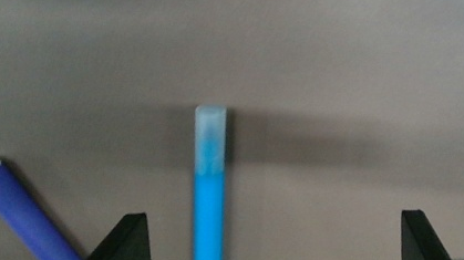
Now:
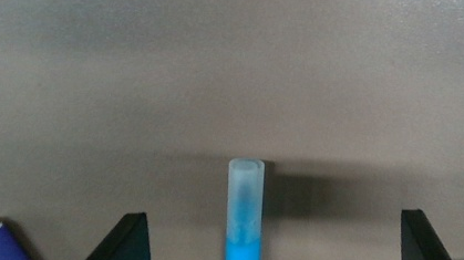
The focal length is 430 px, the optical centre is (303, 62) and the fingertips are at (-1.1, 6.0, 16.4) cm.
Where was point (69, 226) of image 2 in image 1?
[59, 164]
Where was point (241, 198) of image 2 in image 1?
[207, 138]
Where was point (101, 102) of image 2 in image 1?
[85, 54]
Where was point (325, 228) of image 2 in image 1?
[292, 165]
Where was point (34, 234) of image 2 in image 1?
[29, 170]
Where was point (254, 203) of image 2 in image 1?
[218, 142]
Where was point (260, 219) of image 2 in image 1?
[223, 156]
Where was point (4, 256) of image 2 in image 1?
[5, 188]
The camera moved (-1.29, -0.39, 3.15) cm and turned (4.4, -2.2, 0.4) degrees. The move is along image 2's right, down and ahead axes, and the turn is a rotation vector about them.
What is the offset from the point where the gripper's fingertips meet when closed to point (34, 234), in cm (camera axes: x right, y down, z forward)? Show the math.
Same point in image 1: (29, 170)
Lens distortion: small
Corrected for the turn = (29, 170) rotated by (-4.4, 2.2, -0.4) degrees = (47, 205)
Shift in y = 205 - 234 = -29 px
Pixels from centre = 205 - 62 = 143 px
Depth = (focal length · move down - pixels from centre · move ahead) / shift = (430 · (-0.39) - 143 · 3.15) / (-29) = (-167.7 - 450.45) / (-29) = -618.15 / (-29) = 21.3 cm
Right of the camera ≈ -13.5 cm
Down from the camera ≈ 8.6 cm
Offset = (right, down, depth) - fingertips = (-13.5, 8.6, 21.3) - (-1.1, 6.0, 16.4) = (-12.4, 2.6, 4.9) cm
Is that point where the fingertips would close? no
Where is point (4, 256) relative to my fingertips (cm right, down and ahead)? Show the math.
Same point in image 1: (5, 188)
Lens distortion: small
Corrected for the turn = (5, 188) rotated by (-4.4, 2.2, -0.4) degrees = (23, 223)
Shift in y = 223 - 256 = -33 px
Pixels from centre = 223 - 62 = 161 px
Depth = (focal length · move down - pixels from centre · move ahead) / shift = (430 · (-0.39) - 161 · 3.15) / (-33) = (-167.7 - 507.15) / (-33) = -674.85 / (-33) = 20.4 cm
Right of the camera ≈ -14.3 cm
Down from the camera ≈ 9.4 cm
Offset = (right, down, depth) - fingertips = (-14.3, 9.4, 20.4) - (-1.1, 6.0, 16.4) = (-13.2, 3.4, 4.0) cm
Is that point where the fingertips would close? no
